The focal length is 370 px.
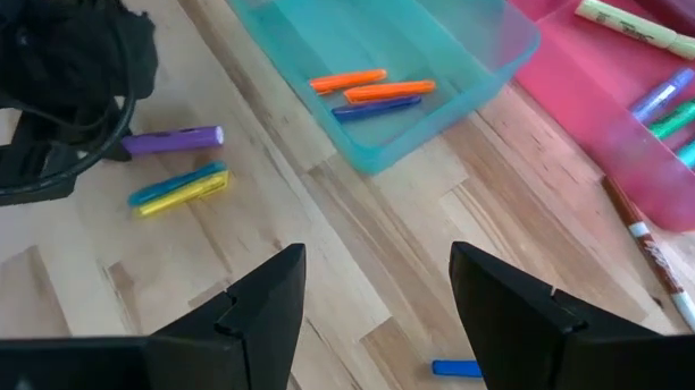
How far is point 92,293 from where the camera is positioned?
29.9 cm

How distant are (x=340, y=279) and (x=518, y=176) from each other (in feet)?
0.595

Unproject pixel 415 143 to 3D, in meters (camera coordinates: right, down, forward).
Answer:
(0.058, -0.044, 0.316)

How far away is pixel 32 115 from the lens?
0.257 meters

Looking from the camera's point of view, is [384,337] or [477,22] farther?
[477,22]

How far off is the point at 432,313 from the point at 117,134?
26.3 centimetres

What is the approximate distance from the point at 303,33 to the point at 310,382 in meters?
0.332

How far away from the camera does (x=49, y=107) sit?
0.243m

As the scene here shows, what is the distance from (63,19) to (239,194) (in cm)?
16.8

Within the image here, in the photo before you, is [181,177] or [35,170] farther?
[181,177]

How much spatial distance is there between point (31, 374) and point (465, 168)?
1.072 feet

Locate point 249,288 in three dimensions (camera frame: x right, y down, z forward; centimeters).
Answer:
(-2.0, 1.9, 7.5)

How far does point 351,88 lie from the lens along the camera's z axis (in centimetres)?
35.9

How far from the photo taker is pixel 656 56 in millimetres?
361

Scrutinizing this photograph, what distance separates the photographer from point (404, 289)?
29.6 cm

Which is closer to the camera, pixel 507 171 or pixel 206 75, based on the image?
pixel 507 171

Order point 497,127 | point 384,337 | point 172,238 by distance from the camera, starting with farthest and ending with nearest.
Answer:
1. point 497,127
2. point 172,238
3. point 384,337

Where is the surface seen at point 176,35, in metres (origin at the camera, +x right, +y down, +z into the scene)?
(-0.183, -0.170, 0.390)

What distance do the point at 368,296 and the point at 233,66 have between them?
0.866ft

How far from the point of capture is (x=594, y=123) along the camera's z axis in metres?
0.306

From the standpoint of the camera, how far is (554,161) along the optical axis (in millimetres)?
330

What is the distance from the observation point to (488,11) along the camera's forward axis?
1.084ft

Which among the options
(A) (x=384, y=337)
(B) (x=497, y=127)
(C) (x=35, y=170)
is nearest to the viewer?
(C) (x=35, y=170)
